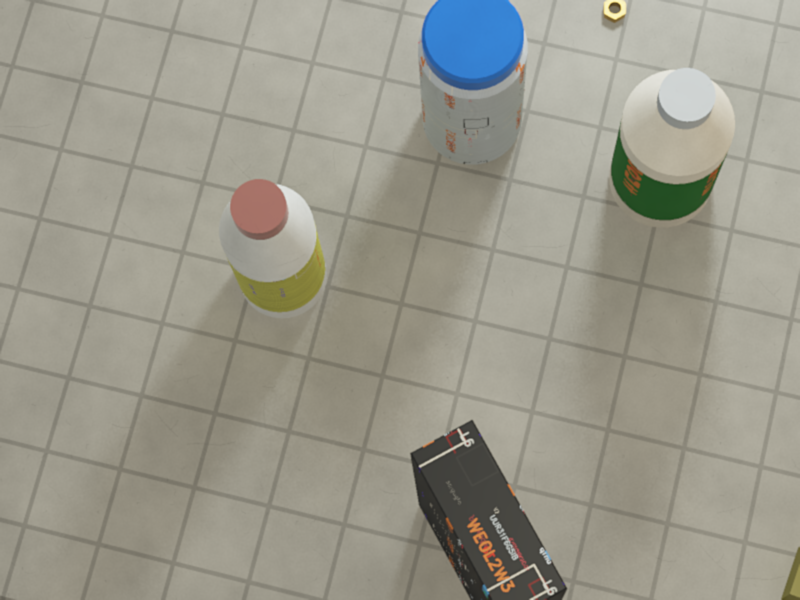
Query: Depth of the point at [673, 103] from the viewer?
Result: Approximately 101.6 centimetres
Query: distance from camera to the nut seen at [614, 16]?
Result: Approximately 117.6 centimetres
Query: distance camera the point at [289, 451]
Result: Approximately 112.2 centimetres
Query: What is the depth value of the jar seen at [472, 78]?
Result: Approximately 102.8 centimetres
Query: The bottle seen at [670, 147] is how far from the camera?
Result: Approximately 103.9 centimetres
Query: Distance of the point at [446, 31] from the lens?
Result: Approximately 103.5 centimetres
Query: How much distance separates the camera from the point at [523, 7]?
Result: Approximately 118.6 centimetres
